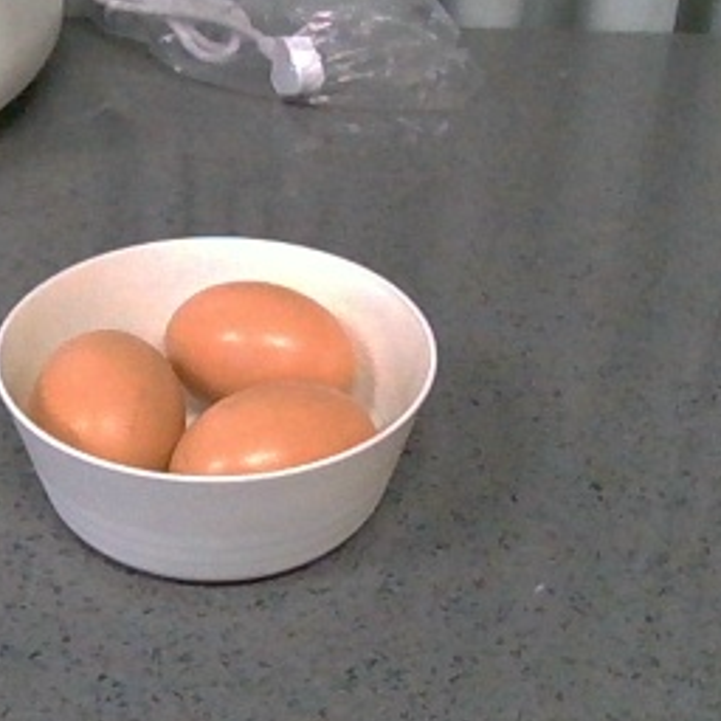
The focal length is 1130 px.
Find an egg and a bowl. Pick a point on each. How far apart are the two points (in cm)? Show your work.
Egg: pixel (105, 392), depth ≈ 29.4 cm
Bowl: pixel (187, 528), depth ≈ 26.9 cm
Gap in the image plane ≈ 3.8 cm
Depth gap = 29.4 - 26.9 = 2.5 cm
Total distance = √(gap in the image plane² + depth gap²) = √(3.8² + 2.5²) = 4.5 cm
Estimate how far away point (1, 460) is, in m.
0.33
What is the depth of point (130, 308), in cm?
34.5
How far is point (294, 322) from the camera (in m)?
0.33
